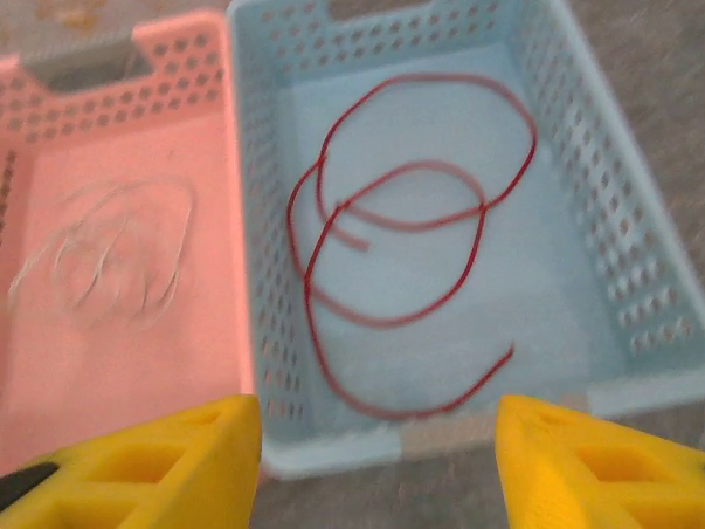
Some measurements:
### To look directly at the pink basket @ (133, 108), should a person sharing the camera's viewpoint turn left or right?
left

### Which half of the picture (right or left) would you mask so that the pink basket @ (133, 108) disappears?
left

